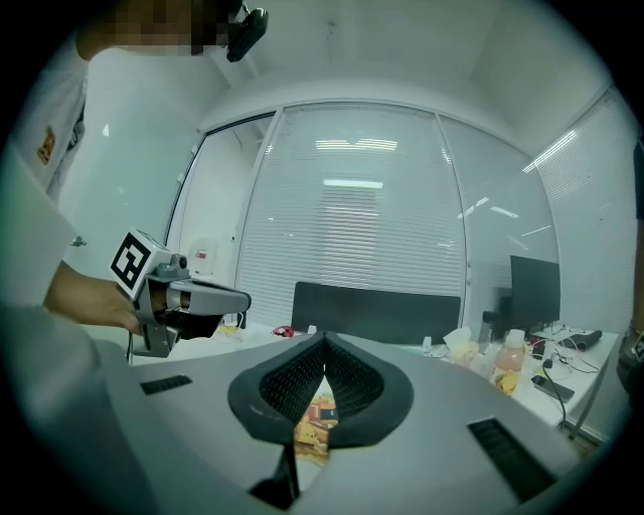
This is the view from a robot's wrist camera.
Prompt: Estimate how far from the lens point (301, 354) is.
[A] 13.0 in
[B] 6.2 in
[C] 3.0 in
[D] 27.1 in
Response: C

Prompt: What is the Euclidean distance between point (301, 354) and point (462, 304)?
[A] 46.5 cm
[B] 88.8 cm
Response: B

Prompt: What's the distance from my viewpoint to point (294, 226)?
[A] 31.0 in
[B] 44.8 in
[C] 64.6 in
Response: A

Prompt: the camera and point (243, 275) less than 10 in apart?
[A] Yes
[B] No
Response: B

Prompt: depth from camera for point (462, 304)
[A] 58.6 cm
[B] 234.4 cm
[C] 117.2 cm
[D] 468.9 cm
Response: A

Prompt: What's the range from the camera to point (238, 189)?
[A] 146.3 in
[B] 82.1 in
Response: B

